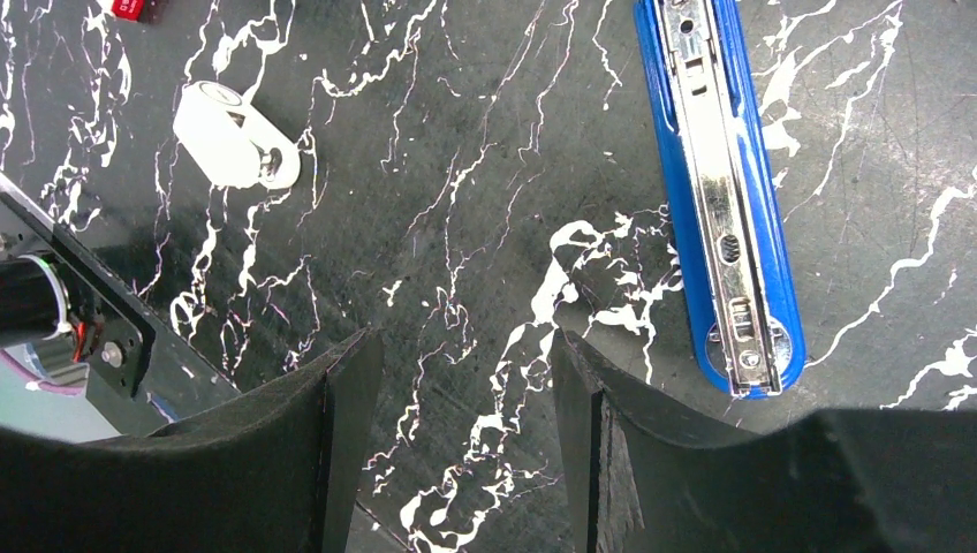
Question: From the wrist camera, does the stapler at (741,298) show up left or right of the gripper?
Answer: right

